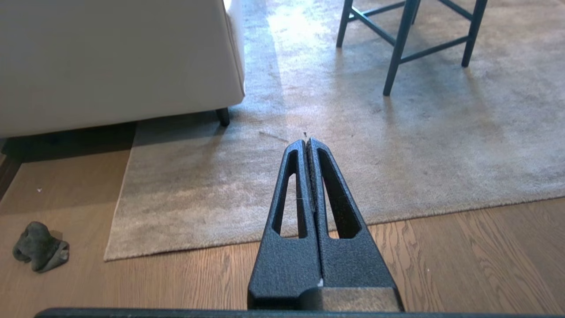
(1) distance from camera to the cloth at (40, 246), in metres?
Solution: Depth: 0.760m.
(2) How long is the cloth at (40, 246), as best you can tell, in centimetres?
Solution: 13.4cm or so.
